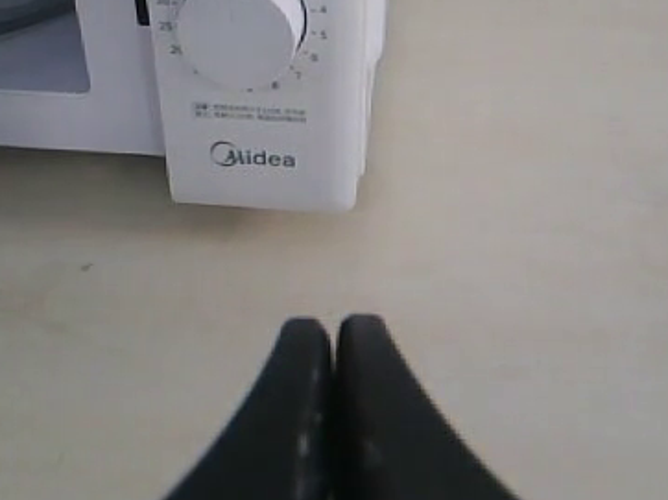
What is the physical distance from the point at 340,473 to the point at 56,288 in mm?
316

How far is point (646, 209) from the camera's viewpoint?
43.4 centimetres

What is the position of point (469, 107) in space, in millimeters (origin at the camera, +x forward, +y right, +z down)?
(500, 76, -79)

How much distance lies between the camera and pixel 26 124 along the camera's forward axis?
17.05 inches

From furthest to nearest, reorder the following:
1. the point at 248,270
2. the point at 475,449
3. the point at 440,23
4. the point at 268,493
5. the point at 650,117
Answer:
the point at 440,23 → the point at 650,117 → the point at 248,270 → the point at 475,449 → the point at 268,493

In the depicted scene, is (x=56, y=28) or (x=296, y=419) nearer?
(x=296, y=419)

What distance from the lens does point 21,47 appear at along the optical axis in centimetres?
45.1

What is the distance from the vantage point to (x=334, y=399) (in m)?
0.099

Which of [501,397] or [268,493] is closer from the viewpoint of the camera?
[268,493]

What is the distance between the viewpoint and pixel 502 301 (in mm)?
389

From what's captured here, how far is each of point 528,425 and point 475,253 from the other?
92mm

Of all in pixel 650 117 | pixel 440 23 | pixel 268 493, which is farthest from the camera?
pixel 440 23

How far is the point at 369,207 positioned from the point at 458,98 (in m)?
0.110

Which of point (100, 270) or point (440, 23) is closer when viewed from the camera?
point (100, 270)

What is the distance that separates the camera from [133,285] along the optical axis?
39.7 cm

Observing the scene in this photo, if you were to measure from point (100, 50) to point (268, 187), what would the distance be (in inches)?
3.80

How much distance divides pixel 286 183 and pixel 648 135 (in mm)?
210

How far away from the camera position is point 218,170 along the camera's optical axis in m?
0.390

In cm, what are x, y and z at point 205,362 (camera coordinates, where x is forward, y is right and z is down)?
(36.5, -5.0, 4.4)

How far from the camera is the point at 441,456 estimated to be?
0.283ft

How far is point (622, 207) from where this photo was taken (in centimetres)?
43.5

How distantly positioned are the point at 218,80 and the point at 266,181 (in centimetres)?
6.2

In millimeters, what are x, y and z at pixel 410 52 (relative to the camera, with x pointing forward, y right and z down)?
(545, 47, -120)
